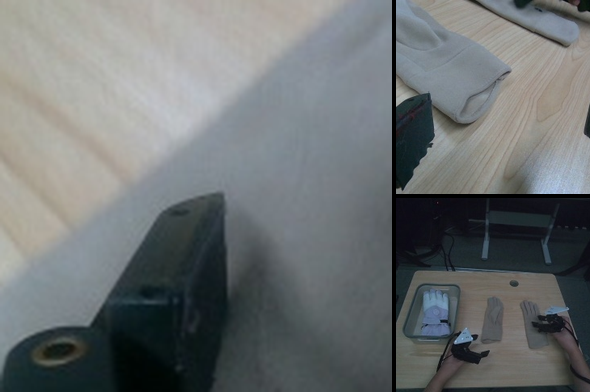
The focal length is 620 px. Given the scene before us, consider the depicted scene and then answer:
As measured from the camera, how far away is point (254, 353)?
0.093m

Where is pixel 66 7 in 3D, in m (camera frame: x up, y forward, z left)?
(0.049, 0.169, 0.033)

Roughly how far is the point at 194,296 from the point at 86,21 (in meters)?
0.111

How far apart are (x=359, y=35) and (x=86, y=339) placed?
9.8 centimetres

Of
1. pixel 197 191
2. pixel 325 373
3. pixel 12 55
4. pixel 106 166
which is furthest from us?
pixel 12 55

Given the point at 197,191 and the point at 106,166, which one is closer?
the point at 197,191

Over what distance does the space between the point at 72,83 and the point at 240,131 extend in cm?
5.0

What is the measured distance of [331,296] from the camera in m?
0.094

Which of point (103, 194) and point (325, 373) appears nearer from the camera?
point (325, 373)

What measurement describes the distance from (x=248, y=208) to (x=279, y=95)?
34 millimetres

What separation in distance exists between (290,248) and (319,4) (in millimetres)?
85

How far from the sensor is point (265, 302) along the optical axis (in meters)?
0.097

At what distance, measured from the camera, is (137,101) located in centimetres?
15.0

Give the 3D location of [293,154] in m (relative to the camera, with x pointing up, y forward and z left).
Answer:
(0.008, 0.112, -0.018)

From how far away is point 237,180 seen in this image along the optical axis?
0.113 metres

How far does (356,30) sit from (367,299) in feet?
0.239

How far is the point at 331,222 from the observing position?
10.0 centimetres

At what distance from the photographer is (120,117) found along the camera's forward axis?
0.485 feet

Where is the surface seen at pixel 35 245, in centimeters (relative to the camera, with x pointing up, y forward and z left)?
(-1.0, 13.4, 3.2)

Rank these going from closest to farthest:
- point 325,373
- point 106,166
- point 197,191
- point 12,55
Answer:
point 325,373 < point 197,191 < point 106,166 < point 12,55

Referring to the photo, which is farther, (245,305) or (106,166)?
(106,166)

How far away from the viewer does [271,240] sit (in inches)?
3.99

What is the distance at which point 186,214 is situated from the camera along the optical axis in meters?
0.092
